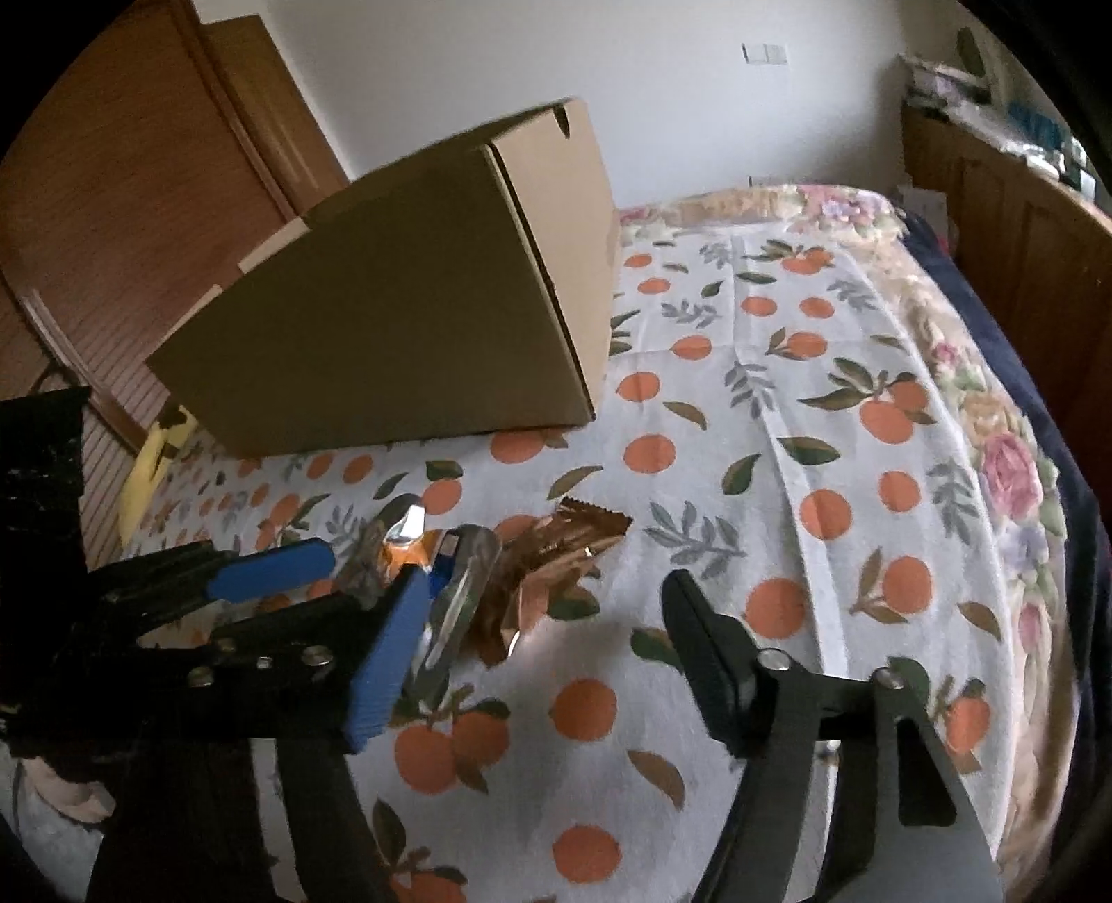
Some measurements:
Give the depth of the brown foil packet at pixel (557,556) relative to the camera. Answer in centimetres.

14.2 centimetres

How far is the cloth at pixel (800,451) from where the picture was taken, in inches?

5.7 inches

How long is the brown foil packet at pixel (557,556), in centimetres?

6.8 centimetres

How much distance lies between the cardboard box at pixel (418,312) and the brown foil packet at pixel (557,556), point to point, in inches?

4.1 inches

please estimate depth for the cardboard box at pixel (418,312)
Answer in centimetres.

15.1 centimetres

